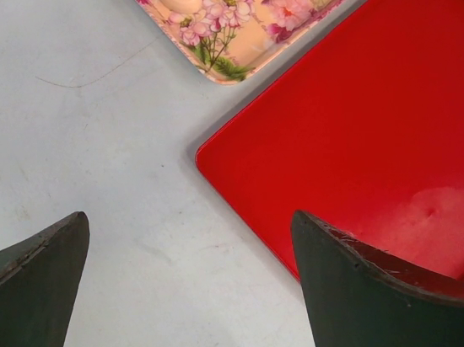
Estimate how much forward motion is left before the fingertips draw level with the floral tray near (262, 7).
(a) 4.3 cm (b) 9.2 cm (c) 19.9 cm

c

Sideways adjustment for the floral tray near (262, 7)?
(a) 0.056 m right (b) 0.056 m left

a

